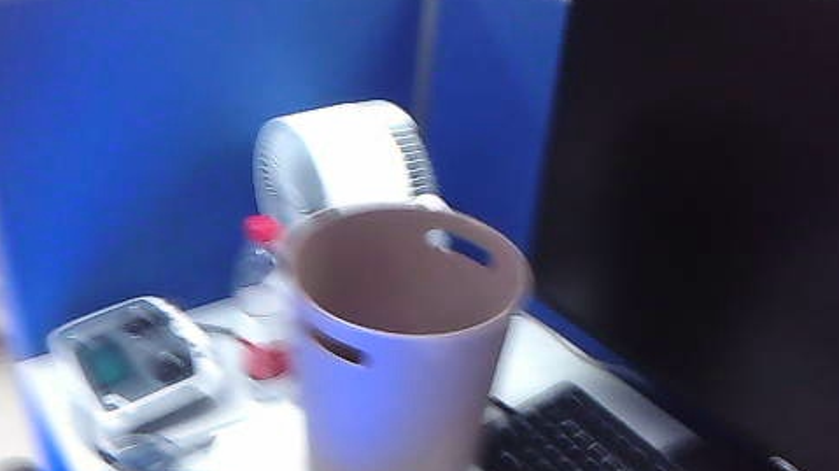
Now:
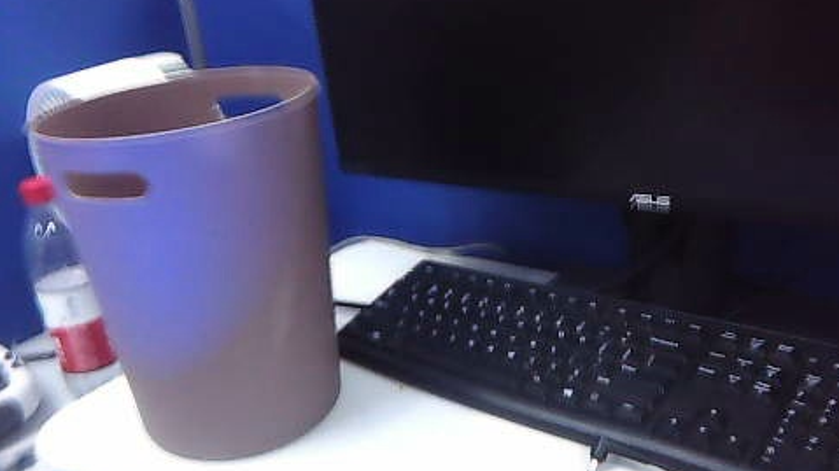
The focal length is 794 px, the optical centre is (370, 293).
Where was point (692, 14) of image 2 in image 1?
out of view
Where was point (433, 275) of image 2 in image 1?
[573, 408]
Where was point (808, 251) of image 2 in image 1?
out of view
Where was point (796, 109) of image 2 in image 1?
out of view
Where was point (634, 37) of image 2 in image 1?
[831, 348]
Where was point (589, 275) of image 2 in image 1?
[717, 451]
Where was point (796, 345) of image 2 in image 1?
out of view
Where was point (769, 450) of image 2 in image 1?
out of view
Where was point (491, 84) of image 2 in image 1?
[686, 306]
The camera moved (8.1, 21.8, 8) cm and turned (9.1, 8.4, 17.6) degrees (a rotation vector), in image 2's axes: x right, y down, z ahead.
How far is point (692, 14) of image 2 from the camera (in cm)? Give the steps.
Match in image 1: out of view, so can't triangulate
Depth ≈ 51.5 cm
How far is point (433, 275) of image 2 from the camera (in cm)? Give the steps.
Match in image 1: (573, 408)
Lens distortion: small
Corrected for the turn = (573, 408) rotated by (-9.1, -8.4, -17.6) degrees = (503, 483)
Shift in y = 483 − 275 = 208 px
Pixels from centre = 483 − 293 = 190 px
Depth = (focal length × move down − pixels from centre × move ahead) ÷ shift = (794 × 21.8 − 190 × 8) ÷ 208 = (17309.2 − 1520) ÷ 208 = 15789.2 ÷ 208 = 75.9 cm
